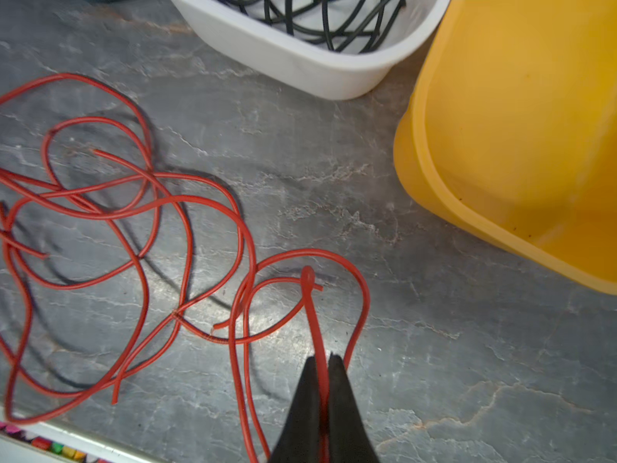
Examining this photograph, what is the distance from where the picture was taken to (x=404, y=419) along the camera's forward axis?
0.189 meters

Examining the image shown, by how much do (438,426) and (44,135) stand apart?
331mm

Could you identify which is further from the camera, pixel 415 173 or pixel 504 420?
pixel 504 420

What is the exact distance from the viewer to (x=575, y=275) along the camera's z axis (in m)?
0.117

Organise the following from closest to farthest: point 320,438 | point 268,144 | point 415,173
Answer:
point 320,438 → point 415,173 → point 268,144

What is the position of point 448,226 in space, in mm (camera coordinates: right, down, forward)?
(102, -4, 182)

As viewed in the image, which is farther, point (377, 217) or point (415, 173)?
point (377, 217)

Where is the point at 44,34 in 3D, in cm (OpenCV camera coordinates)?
(-17.2, -12.0, 17.4)

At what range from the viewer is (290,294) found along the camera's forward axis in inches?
7.24

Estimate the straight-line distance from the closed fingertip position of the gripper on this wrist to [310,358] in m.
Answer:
0.008

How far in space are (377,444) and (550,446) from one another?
0.436 ft

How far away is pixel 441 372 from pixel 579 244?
123mm

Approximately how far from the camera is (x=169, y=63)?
176 millimetres

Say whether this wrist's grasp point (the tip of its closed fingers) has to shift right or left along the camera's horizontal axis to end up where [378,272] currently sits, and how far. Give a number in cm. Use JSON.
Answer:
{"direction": "right", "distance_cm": 4.6}

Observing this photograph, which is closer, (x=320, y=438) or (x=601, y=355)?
(x=320, y=438)

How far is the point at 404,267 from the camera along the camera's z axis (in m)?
0.184

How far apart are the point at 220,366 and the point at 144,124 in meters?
0.161

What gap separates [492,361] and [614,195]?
132 mm

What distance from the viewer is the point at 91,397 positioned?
18.7 centimetres

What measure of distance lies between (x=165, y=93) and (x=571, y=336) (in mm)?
336

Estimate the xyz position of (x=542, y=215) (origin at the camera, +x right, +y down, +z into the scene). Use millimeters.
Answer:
(170, -11, 179)

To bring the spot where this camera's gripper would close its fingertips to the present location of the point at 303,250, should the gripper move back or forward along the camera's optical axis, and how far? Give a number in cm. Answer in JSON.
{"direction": "forward", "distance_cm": 8.4}

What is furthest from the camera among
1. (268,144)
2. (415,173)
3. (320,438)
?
(268,144)

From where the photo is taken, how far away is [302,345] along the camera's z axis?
186mm

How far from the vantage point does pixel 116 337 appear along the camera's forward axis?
0.185 meters

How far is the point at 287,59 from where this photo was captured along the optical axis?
0.128 metres

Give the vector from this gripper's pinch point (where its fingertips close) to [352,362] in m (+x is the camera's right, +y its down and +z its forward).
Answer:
(0.028, 0.040, 0.091)
